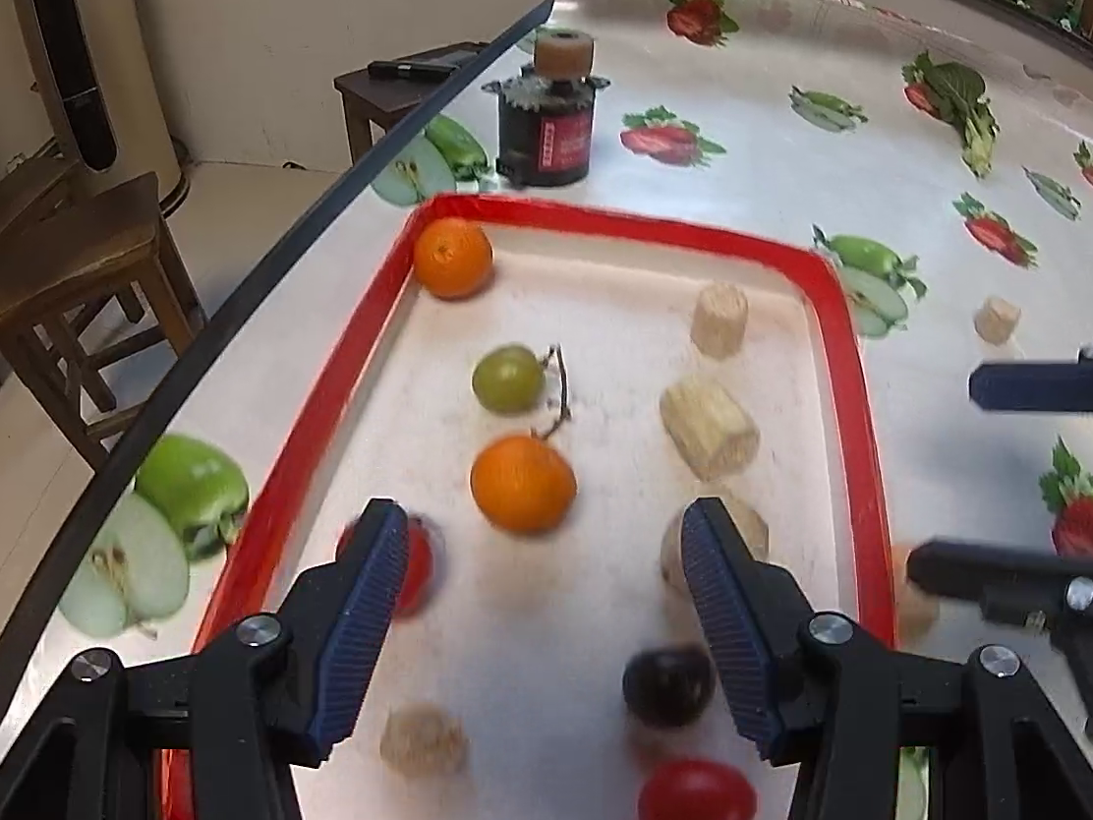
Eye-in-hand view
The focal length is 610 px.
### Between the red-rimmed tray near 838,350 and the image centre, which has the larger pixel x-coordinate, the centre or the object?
the object

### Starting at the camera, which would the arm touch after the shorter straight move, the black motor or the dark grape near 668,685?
the dark grape

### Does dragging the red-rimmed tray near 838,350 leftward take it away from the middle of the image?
no

